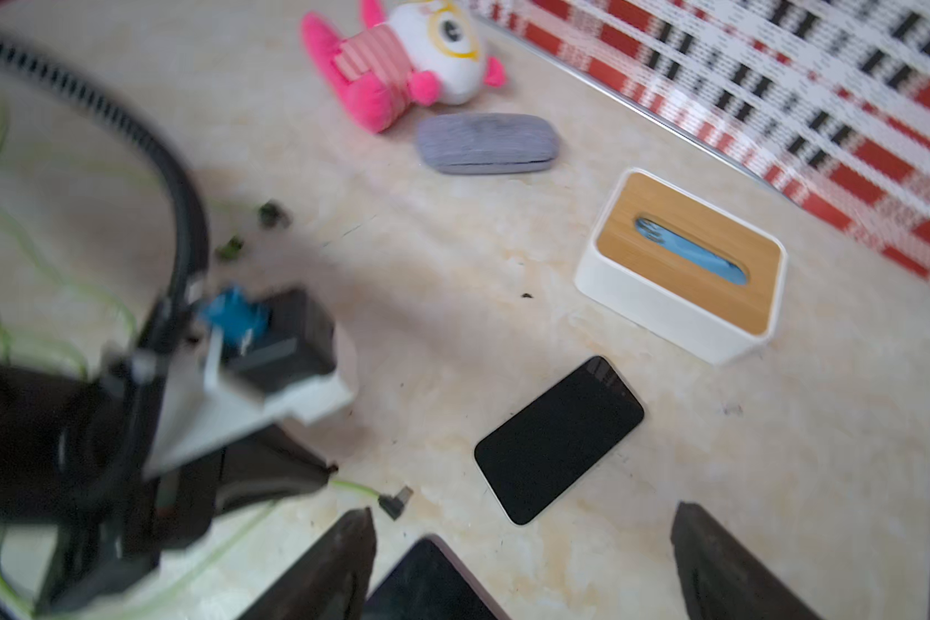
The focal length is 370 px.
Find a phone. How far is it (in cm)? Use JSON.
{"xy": [560, 434], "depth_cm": 32.1}
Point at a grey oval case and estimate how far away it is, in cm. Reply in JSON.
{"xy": [464, 142], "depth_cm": 40.0}
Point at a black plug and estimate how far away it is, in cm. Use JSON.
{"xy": [394, 504], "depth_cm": 28.2}
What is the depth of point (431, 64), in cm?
40.2
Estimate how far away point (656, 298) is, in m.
0.342
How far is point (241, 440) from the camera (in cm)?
18.5
